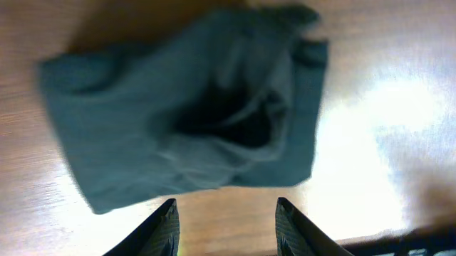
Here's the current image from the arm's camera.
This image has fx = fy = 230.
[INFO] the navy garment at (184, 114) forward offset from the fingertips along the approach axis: 13 cm
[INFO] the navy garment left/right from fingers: 4 cm left
